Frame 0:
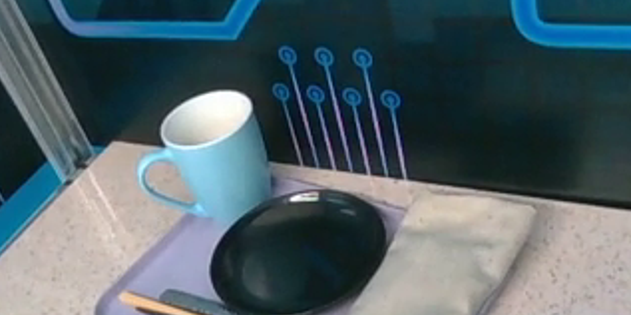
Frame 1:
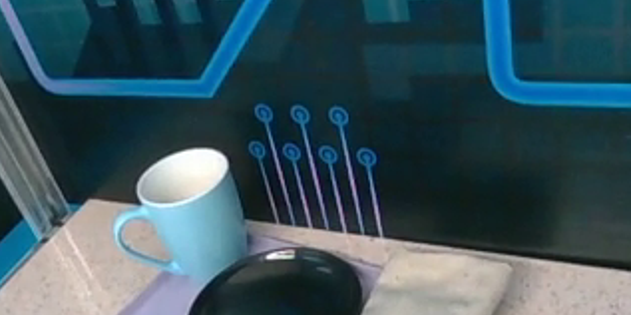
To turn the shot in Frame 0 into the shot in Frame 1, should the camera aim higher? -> Yes.
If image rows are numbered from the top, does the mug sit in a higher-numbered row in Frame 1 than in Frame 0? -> Yes.
